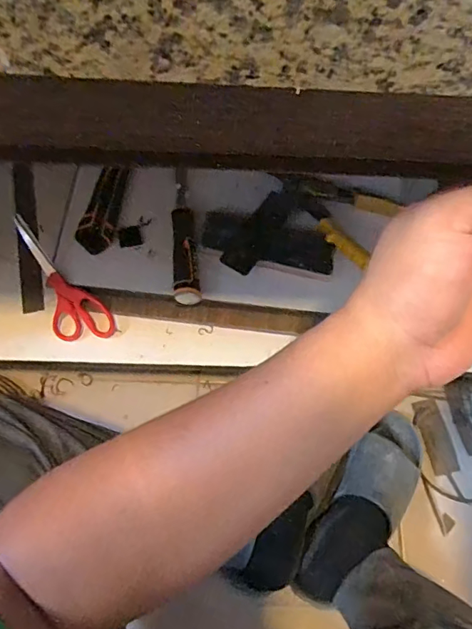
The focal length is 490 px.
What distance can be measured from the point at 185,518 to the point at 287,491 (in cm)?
5.5

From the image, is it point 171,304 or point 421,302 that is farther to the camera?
point 171,304

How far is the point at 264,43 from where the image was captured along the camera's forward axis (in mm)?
157

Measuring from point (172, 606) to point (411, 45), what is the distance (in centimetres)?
69.4

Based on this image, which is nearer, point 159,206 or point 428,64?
point 428,64

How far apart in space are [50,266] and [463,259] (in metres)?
0.529

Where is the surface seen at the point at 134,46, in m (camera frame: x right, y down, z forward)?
(-0.033, -0.088, 0.160)

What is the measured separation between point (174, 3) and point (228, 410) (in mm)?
179

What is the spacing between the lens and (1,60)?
6.52 inches

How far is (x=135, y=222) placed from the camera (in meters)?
0.658

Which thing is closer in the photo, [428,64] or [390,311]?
[428,64]

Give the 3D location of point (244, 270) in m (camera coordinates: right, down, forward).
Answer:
(0.010, -0.056, 0.622)

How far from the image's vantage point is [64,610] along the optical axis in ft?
0.779

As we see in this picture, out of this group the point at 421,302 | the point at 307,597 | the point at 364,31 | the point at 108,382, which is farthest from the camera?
the point at 108,382

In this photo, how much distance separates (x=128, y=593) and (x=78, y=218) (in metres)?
0.504

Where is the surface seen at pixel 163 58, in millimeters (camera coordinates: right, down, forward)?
(-24, -86, 163)

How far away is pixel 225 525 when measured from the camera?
0.830ft

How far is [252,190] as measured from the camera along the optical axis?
65.9 cm

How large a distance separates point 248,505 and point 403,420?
54.6cm

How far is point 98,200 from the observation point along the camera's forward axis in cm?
65.6

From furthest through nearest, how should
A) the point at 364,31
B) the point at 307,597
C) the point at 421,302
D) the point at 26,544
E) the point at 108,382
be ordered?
the point at 108,382 → the point at 307,597 → the point at 26,544 → the point at 421,302 → the point at 364,31

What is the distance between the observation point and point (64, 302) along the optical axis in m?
0.639

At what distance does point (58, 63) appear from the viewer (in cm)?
16.6
